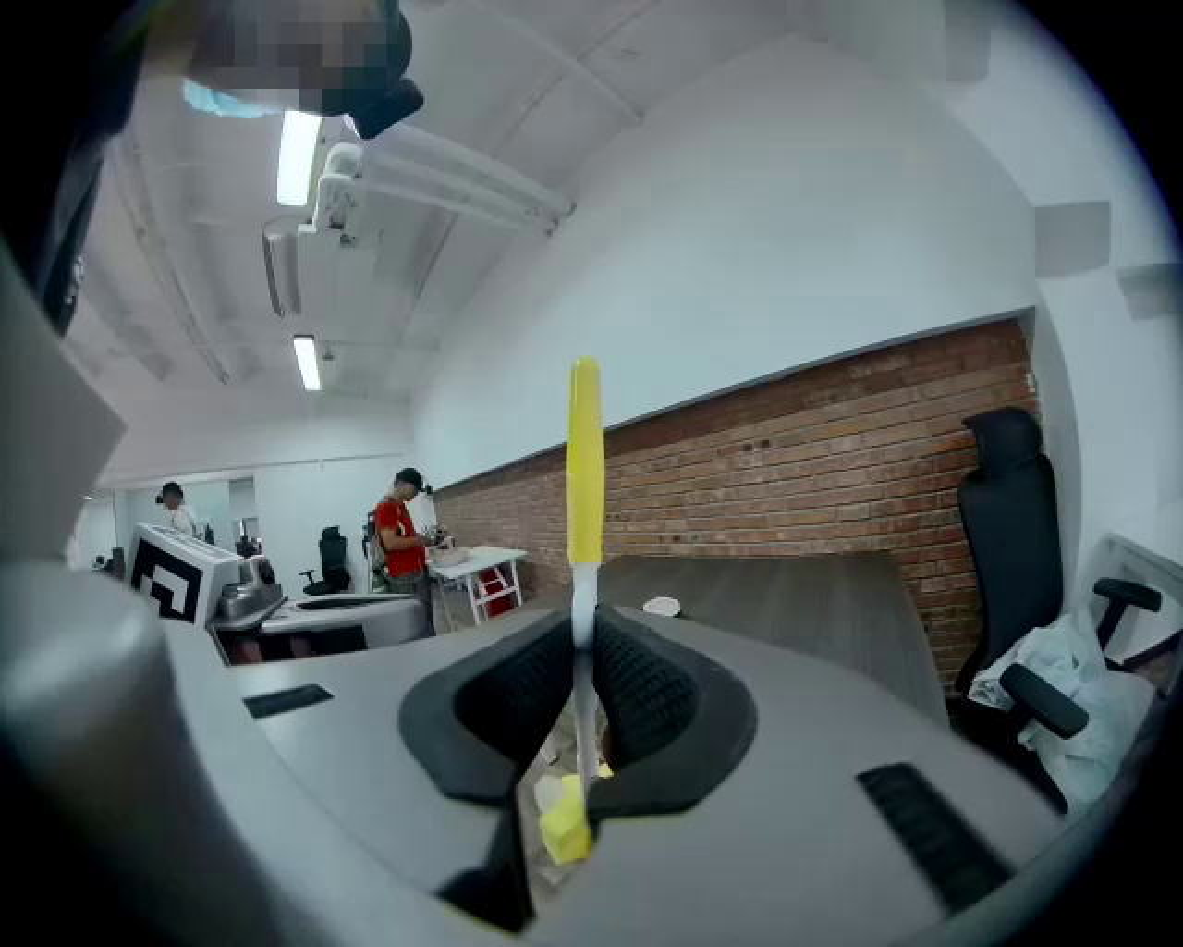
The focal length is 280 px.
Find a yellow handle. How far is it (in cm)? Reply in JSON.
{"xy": [585, 442], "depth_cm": 10.5}
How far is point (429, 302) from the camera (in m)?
2.215
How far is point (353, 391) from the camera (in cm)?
325.4
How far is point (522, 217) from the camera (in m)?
1.286
